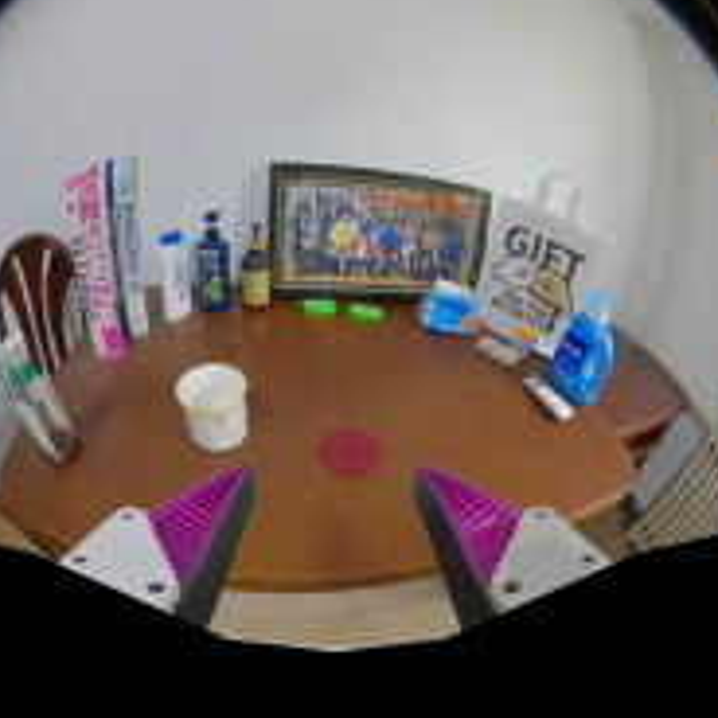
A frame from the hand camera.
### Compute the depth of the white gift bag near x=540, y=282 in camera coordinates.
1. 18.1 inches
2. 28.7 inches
2.

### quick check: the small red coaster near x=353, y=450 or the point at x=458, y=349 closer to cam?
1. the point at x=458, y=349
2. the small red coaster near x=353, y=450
2.

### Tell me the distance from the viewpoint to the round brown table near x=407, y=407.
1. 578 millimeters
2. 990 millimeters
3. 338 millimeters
1.

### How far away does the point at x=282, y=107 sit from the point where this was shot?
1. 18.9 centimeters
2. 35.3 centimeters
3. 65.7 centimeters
3.

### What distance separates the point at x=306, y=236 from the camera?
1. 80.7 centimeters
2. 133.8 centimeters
1.

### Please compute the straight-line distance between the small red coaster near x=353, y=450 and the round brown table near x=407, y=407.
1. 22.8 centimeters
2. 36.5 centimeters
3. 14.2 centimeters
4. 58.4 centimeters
3.

